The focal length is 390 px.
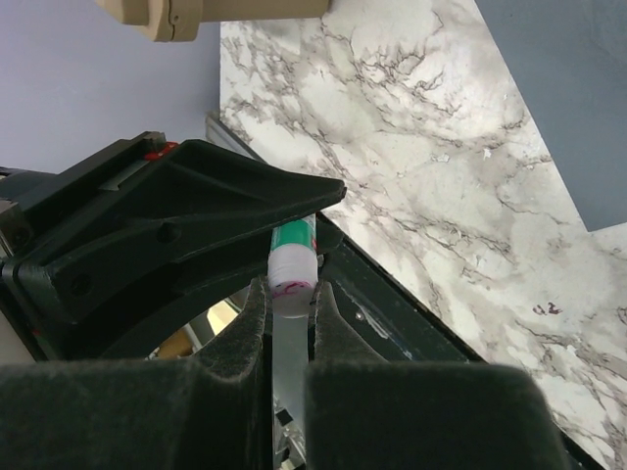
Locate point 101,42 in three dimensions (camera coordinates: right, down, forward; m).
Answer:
(-0.318, -0.289, 0.561)

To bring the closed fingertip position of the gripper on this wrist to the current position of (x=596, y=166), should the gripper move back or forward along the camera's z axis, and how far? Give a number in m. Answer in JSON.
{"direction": "forward", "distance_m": 0.097}

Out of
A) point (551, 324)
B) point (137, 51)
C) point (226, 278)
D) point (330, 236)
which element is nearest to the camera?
point (226, 278)

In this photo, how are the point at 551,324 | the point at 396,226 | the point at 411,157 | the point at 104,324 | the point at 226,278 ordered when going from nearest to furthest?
the point at 104,324 < the point at 226,278 < the point at 551,324 < the point at 411,157 < the point at 396,226

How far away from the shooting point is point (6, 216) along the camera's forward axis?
0.369ft

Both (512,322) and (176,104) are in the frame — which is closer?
(512,322)

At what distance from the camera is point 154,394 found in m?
0.04

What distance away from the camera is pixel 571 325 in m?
0.29

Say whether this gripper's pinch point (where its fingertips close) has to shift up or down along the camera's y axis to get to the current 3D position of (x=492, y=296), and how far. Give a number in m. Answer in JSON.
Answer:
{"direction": "down", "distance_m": 0.032}

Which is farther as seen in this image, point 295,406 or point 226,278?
point 295,406

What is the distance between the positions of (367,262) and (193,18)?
31.0 centimetres

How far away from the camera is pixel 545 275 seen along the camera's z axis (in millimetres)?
296

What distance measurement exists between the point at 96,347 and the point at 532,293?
0.31m

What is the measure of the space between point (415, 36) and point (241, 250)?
0.862 feet

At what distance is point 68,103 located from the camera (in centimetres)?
58.4

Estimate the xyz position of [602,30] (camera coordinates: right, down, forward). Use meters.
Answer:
(0.169, -0.122, 0.224)

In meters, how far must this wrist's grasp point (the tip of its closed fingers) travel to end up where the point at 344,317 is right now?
0.40

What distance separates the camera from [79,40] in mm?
545

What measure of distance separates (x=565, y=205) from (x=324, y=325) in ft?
0.82

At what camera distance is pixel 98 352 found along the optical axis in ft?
0.44

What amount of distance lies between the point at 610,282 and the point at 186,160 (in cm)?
28.3

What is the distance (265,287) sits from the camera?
0.440 feet

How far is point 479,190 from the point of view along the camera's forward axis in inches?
12.63

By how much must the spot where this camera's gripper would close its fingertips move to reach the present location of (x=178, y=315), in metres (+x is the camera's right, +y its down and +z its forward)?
(-0.052, 0.013, 0.011)

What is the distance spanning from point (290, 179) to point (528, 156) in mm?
199

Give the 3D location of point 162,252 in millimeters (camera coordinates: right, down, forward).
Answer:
(-57, 5, 140)

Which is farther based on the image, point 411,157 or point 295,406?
point 295,406
